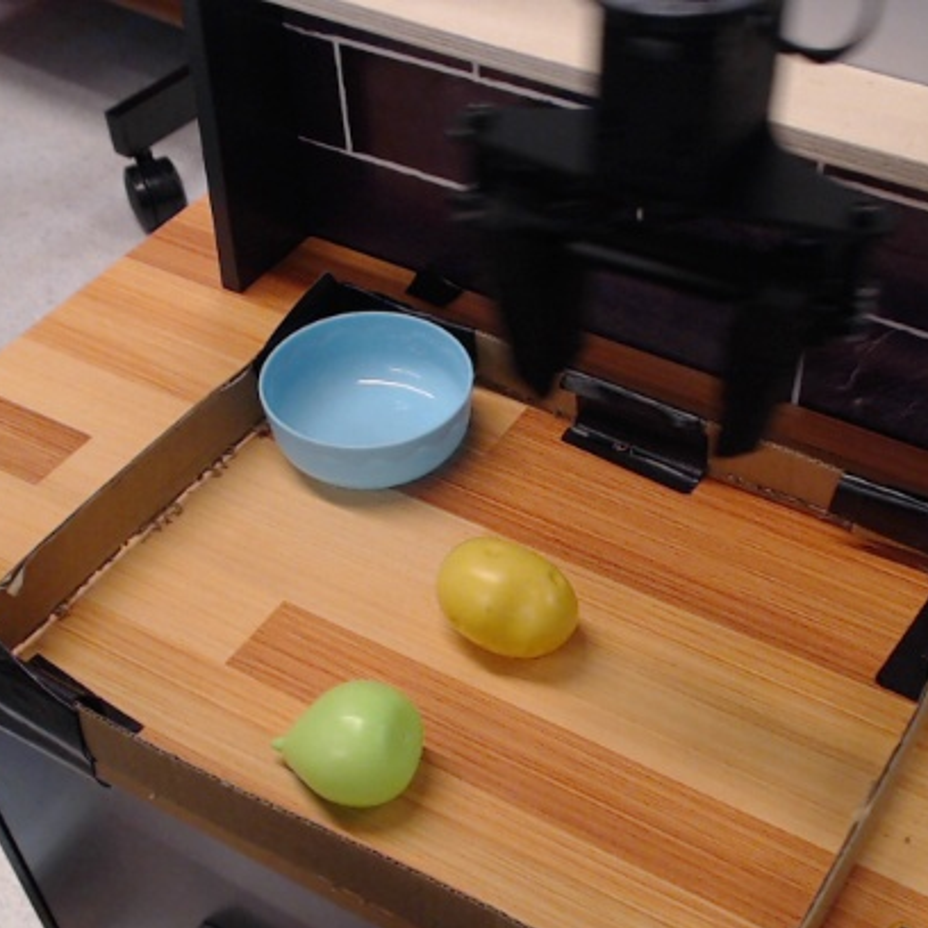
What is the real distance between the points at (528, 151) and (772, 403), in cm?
8.0
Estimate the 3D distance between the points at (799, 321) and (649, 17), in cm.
7.4
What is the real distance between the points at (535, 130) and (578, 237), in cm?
2.6
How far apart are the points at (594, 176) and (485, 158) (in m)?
0.034
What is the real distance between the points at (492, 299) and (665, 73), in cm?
7.5
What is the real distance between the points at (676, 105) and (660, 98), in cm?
0.4
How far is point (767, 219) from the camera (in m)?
0.294
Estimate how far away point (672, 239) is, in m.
0.319
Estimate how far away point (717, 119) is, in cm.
28.4
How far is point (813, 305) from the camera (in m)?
0.308
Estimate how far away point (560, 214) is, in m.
0.325
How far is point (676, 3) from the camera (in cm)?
26.2
